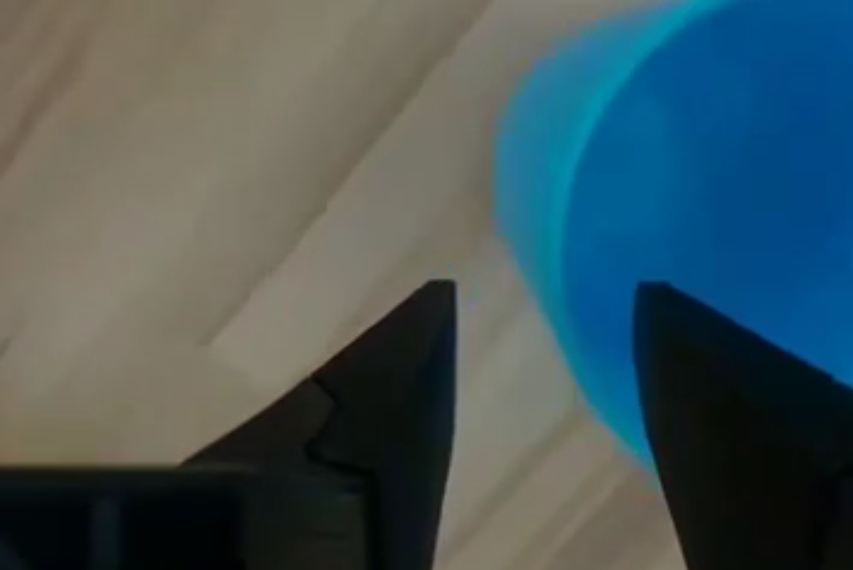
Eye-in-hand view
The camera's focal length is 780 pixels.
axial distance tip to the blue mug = 0.082 meters
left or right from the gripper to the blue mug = Right
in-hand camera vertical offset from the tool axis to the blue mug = 0.002 meters up
